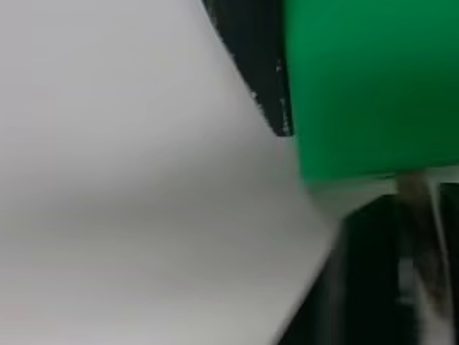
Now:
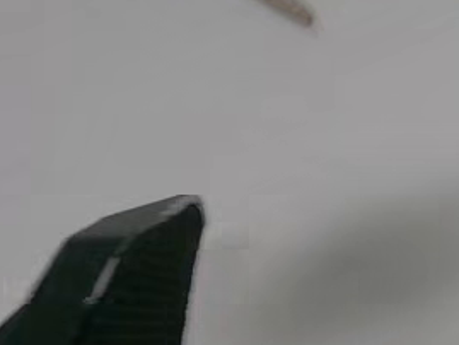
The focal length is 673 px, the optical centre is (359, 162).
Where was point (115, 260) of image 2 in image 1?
on the gripper
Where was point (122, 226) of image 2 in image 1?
on the gripper
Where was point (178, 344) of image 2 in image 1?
on the gripper
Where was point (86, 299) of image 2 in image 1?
on the gripper
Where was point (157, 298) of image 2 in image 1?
on the gripper
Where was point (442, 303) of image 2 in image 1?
out of view
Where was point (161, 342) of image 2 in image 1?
on the gripper
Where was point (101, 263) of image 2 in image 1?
on the gripper
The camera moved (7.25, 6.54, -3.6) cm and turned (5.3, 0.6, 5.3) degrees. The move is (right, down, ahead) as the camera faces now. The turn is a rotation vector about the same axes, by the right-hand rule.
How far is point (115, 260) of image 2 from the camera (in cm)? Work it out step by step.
In image 1: it moves with the camera, so can't triangulate
Depth by eye: about 6.9 cm
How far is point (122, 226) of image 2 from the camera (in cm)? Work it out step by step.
In image 1: it moves with the camera, so can't triangulate
Depth by eye: about 7.8 cm
